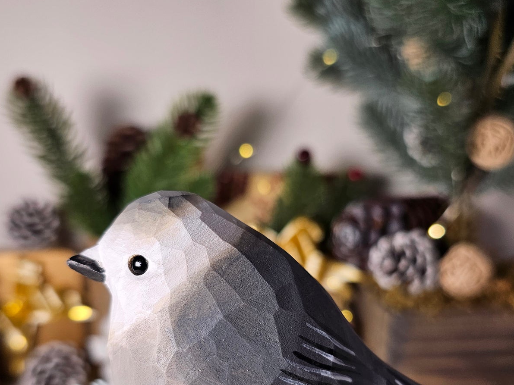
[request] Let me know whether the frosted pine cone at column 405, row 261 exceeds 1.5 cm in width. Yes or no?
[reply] yes
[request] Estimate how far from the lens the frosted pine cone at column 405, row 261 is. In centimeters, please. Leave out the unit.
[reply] 34.2
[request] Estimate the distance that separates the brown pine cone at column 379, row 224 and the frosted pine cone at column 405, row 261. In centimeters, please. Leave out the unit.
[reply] 2.2
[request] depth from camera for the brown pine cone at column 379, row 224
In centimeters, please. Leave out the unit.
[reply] 35.6
